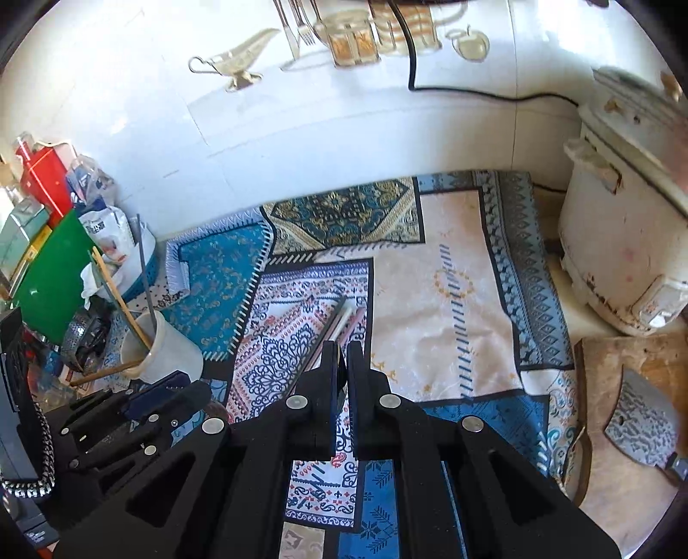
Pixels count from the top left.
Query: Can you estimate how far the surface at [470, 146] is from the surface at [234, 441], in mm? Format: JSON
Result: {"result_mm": 388}
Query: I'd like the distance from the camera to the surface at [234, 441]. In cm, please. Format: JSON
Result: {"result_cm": 6.4}
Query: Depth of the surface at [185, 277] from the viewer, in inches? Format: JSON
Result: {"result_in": 16.9}
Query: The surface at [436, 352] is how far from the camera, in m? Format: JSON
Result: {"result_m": 0.262}
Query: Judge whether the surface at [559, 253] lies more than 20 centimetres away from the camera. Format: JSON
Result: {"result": true}
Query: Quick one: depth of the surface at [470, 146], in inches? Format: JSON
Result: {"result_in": 11.5}
